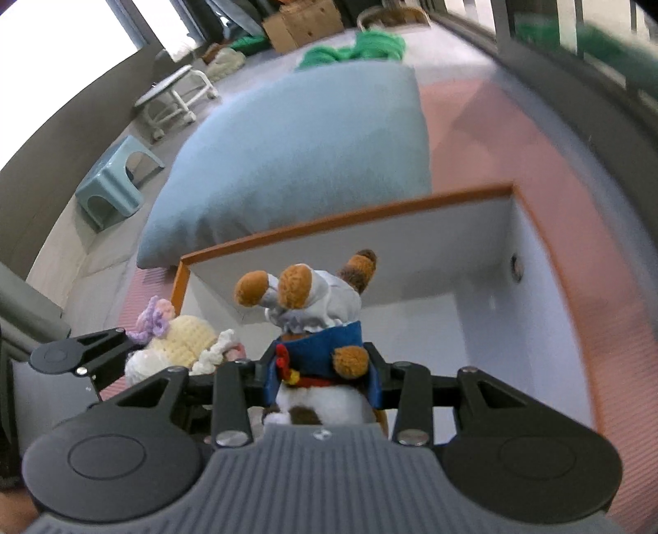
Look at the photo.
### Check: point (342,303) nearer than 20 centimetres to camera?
Yes.

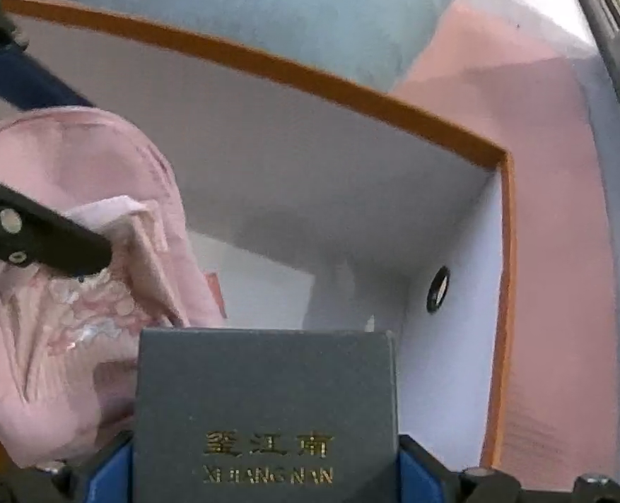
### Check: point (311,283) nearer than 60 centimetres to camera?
Yes.

